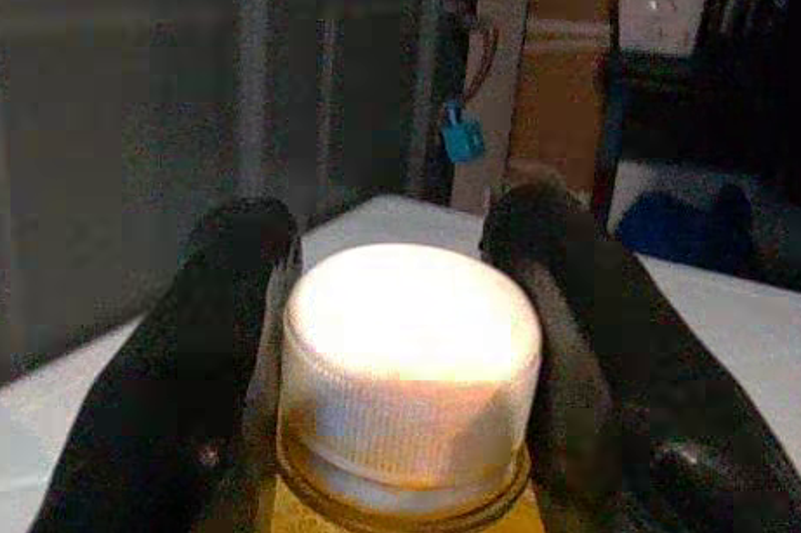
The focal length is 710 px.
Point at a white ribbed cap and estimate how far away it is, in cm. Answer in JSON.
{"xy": [410, 342], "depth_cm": 6.9}
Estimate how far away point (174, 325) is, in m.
0.067
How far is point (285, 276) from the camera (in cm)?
8.1
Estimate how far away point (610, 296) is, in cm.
6.9
